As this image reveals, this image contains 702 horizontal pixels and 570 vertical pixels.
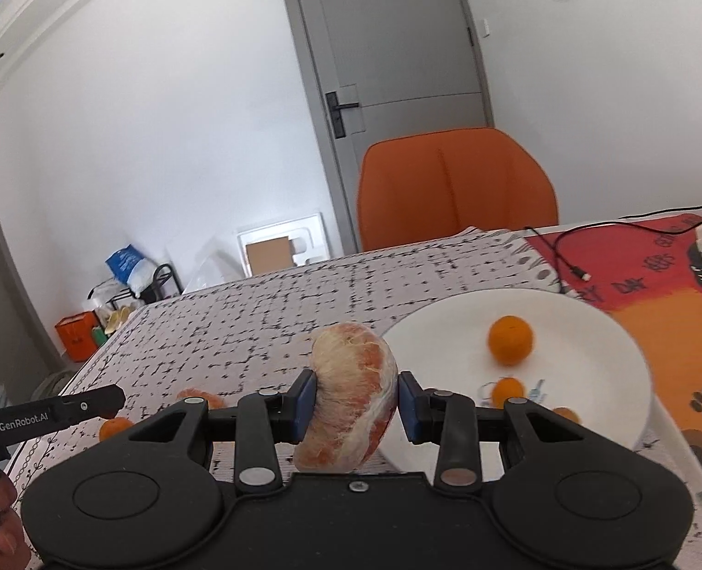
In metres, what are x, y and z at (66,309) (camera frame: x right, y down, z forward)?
(-2.175, 0.163, 1.950)

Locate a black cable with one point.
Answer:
[581,274]

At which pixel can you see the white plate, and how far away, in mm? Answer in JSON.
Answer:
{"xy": [579, 323], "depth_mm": 229}

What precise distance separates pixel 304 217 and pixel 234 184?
1.355ft

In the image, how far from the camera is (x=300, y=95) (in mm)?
1466

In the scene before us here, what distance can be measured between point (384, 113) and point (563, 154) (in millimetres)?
858

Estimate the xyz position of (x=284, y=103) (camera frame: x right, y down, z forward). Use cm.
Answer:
(-32.6, -88.2, 148.1)

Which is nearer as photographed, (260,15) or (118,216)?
(260,15)

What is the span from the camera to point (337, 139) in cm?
154.7

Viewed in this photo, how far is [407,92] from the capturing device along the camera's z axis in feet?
4.74

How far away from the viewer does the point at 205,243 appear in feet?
5.86

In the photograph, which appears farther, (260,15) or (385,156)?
(260,15)

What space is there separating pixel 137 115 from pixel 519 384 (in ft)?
6.76

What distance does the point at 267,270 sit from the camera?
1764 millimetres

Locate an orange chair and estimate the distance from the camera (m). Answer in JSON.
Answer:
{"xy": [455, 185], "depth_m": 0.754}

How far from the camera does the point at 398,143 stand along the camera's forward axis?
741 millimetres

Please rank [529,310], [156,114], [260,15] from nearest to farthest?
[529,310] → [260,15] → [156,114]

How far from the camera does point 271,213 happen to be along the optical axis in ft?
5.65

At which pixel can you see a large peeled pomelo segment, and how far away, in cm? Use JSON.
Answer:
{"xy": [349, 397], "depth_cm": 11.8}

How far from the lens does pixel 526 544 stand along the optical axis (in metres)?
0.04

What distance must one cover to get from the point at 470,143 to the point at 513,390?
69.6 centimetres
